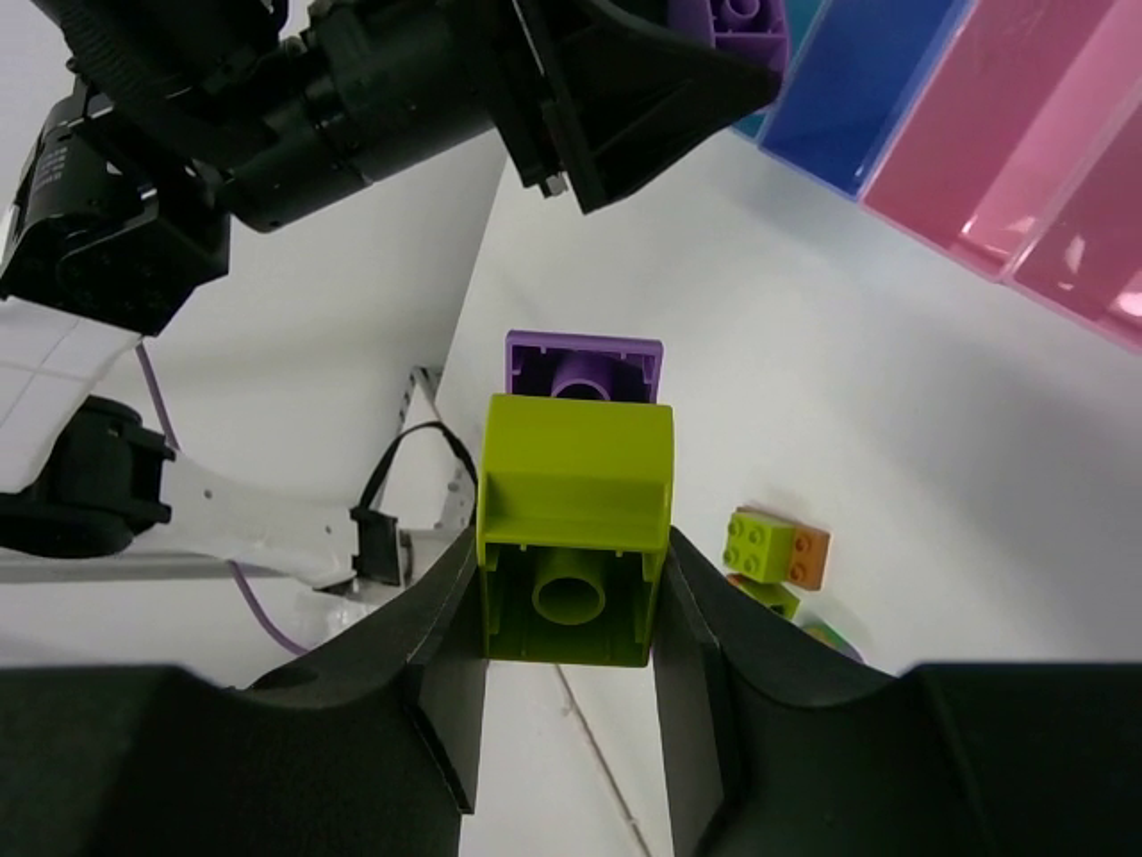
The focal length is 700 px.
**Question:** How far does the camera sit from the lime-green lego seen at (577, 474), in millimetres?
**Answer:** 115 mm.

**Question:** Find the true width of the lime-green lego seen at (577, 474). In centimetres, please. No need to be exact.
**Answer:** 3 cm.

